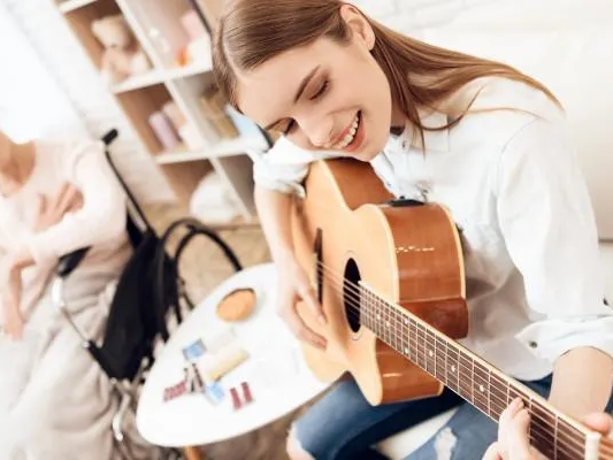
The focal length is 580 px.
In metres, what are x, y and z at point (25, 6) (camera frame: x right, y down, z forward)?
(-1.22, -0.97, 2.48)

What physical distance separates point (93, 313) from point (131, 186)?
1.64 m

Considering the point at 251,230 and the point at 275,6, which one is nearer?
the point at 275,6

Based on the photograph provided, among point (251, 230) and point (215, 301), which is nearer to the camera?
point (215, 301)

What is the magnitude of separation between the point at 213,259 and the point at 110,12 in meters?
1.05

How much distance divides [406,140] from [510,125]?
161mm

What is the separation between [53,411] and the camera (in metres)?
1.27

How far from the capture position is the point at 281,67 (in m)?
0.64

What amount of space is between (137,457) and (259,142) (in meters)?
1.13

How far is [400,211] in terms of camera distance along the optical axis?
0.82m

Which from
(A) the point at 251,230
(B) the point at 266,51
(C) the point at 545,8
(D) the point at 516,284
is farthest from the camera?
(A) the point at 251,230

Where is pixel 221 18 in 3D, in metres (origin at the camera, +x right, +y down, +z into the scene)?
(-0.10, -0.25, 0.69)

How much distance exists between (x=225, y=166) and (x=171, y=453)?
1144mm

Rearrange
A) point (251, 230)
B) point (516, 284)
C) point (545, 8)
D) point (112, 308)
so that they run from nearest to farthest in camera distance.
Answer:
point (516, 284) → point (545, 8) → point (112, 308) → point (251, 230)

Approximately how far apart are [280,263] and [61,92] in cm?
201

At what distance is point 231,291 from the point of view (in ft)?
4.68

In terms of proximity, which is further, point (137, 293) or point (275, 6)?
point (137, 293)

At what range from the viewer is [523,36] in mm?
1066

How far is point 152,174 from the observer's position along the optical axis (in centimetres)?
288

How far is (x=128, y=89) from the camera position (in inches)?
88.4

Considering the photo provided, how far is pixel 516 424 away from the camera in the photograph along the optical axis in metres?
0.53

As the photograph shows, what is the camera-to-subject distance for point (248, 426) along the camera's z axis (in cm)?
110

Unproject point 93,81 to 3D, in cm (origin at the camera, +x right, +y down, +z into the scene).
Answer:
(-97, -68, 261)
